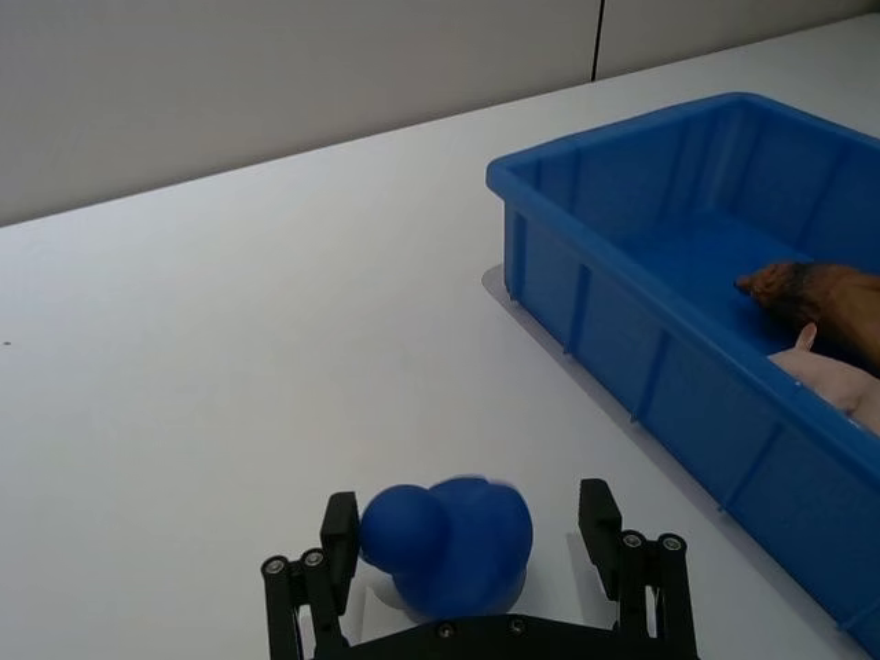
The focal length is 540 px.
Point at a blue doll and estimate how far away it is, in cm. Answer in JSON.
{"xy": [451, 545], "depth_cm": 15.1}
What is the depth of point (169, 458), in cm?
21.7
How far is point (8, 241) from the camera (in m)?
0.33
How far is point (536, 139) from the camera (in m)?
0.42
